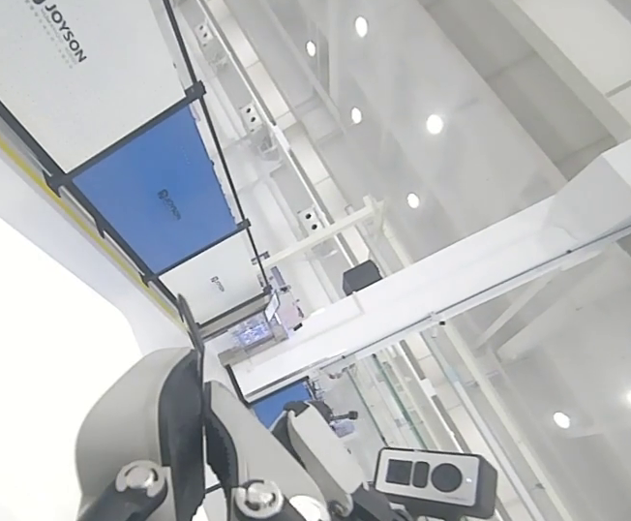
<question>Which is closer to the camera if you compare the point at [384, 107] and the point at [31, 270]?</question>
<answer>Closer: the point at [31, 270]</answer>
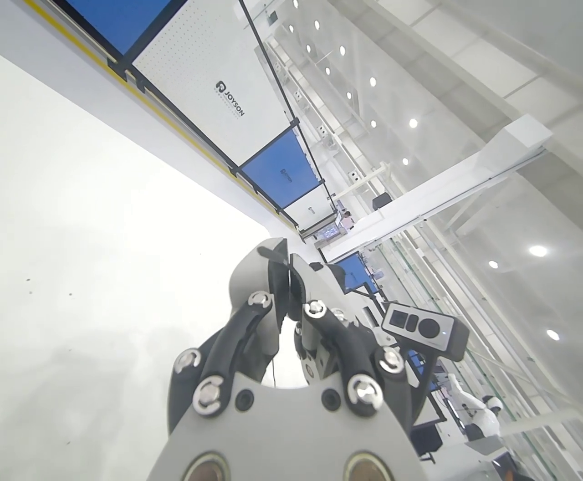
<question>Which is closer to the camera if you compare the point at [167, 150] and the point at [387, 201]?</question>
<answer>Closer: the point at [167, 150]</answer>
